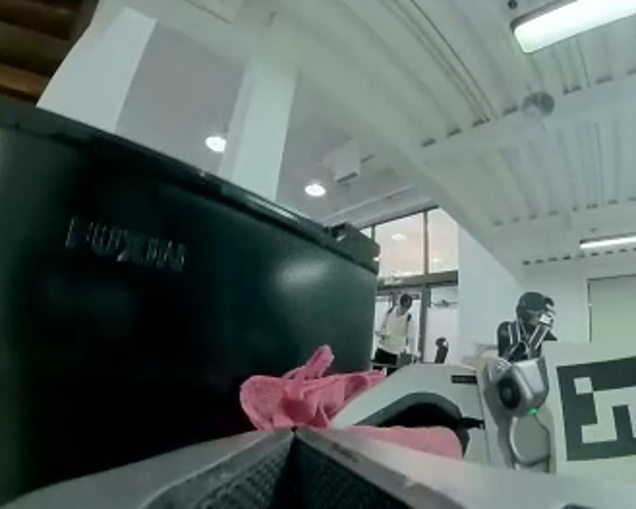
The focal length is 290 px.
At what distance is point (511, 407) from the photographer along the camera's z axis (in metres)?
0.137

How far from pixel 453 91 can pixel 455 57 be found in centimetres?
31.1

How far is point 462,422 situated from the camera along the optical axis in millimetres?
154

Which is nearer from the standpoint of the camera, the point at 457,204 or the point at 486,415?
the point at 486,415

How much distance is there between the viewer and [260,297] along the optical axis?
0.569ft

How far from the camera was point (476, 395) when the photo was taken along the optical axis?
0.161m

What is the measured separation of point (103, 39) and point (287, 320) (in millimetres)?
1816

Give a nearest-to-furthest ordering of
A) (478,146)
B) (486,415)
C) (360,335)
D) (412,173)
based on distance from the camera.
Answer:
(486,415)
(360,335)
(478,146)
(412,173)

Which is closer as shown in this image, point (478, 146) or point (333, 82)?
point (333, 82)

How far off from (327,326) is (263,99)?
145.8cm

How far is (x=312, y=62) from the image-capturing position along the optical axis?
171.7 centimetres

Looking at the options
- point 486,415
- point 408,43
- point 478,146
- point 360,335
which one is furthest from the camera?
point 478,146

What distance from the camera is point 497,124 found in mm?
2072

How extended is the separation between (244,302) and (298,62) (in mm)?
1879

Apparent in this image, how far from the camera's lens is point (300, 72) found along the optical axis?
167.1 centimetres

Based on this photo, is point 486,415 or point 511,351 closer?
point 486,415

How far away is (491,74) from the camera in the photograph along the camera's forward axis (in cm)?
174.2

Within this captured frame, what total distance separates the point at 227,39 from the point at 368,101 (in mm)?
1064

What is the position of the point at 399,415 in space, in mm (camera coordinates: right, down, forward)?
(54, 102, 169)

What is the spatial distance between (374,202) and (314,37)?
5.931 meters

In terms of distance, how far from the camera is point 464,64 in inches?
68.12

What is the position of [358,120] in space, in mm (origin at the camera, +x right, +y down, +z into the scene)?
(303, -972, 2059)

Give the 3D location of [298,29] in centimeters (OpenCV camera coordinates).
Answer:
(-9.5, -142.9, 163.2)
